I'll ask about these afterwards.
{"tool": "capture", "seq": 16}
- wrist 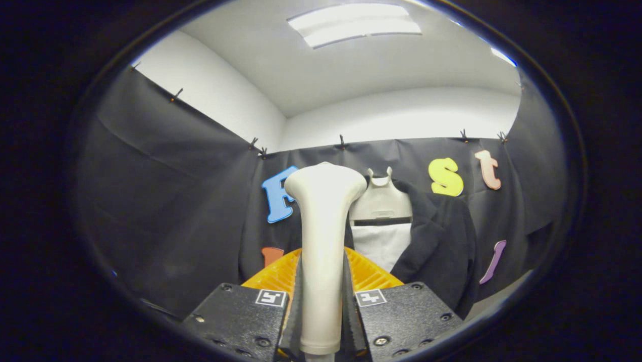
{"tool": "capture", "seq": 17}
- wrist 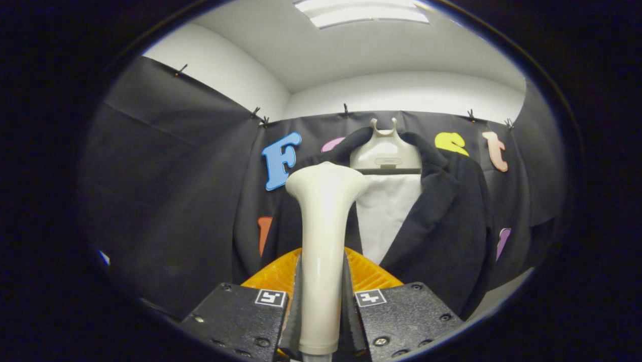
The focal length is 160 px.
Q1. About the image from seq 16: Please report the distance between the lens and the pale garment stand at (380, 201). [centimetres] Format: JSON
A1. {"value_cm": 32.0}

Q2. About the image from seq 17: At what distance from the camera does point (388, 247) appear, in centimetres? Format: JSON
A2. {"value_cm": 19.6}

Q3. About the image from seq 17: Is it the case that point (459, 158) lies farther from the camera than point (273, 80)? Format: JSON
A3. {"value": false}

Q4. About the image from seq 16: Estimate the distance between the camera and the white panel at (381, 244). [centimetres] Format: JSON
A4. {"value_cm": 26.0}

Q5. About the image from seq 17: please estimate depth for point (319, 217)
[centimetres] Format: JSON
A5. {"value_cm": 12.6}

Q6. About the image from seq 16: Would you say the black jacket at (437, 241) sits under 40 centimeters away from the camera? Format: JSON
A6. {"value": true}

